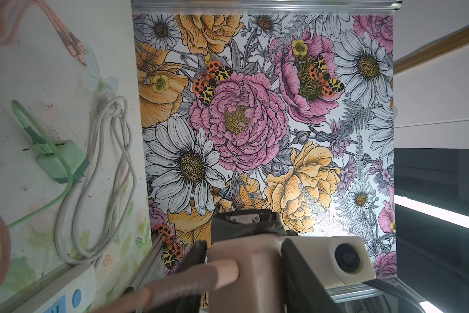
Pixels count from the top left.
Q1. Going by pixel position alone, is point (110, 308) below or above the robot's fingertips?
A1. In the shot, point (110, 308) is below the robot's fingertips.

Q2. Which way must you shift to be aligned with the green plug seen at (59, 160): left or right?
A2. Should be left.

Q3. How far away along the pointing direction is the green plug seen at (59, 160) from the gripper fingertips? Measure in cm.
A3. About 14.6 cm, forward only.

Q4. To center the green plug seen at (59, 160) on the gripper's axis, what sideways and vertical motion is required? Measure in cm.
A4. Move 24.3 cm left and 2.8 cm down.

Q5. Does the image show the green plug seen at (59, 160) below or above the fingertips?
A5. In the image, the green plug seen at (59, 160) is above the fingertips.

